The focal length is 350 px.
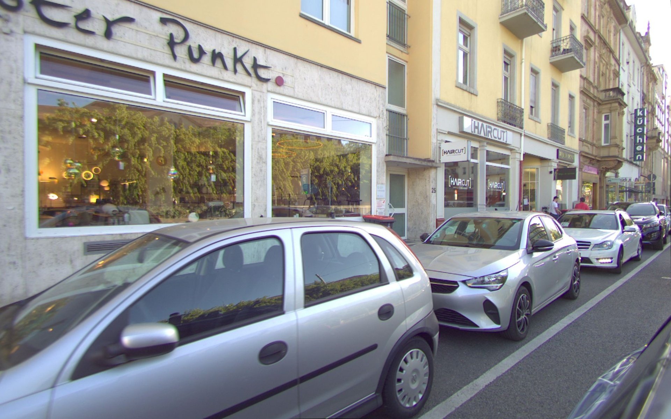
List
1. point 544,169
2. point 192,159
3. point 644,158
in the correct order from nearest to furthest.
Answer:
point 192,159, point 544,169, point 644,158

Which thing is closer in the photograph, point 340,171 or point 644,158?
point 340,171

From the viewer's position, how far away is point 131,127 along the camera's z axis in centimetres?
1290

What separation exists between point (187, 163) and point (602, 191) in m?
28.4

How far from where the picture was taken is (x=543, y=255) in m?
4.55

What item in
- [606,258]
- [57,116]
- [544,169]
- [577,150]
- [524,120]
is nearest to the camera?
[606,258]

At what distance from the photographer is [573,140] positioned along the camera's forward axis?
20.0 meters

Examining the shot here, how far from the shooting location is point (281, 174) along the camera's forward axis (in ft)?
41.3

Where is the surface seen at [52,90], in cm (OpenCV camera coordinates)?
(-382, -151, 476)

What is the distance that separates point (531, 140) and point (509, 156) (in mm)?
1639

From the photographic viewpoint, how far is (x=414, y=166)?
11.2 m

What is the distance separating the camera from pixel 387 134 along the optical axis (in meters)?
10.6

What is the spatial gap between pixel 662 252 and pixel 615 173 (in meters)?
21.0

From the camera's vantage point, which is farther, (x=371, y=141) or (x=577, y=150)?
(x=577, y=150)

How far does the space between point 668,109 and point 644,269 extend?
61597mm

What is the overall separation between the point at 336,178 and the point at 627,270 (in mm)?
7300

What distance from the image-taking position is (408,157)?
9542 mm

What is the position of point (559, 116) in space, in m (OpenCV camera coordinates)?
(12.35, -4.64, 18.75)

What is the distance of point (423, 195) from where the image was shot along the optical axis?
11.0 meters

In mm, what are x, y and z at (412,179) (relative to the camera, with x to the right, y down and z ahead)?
(2631, -814, 11266)

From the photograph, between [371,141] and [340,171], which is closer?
[371,141]

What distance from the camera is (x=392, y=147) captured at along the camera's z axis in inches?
424

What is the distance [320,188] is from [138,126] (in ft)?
23.6
